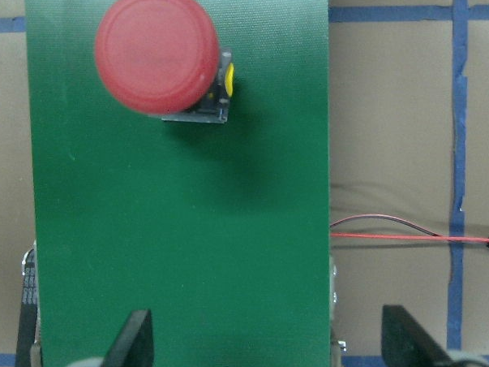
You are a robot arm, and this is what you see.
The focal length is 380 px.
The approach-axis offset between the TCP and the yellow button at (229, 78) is 1.2 centimetres.
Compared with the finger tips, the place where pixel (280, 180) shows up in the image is higher.
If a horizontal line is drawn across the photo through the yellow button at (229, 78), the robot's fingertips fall below it.
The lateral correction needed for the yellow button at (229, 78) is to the left.
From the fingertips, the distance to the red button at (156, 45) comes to 11.4 centimetres.
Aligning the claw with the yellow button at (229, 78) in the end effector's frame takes 1.5 centimetres left and 10.0 centimetres up.
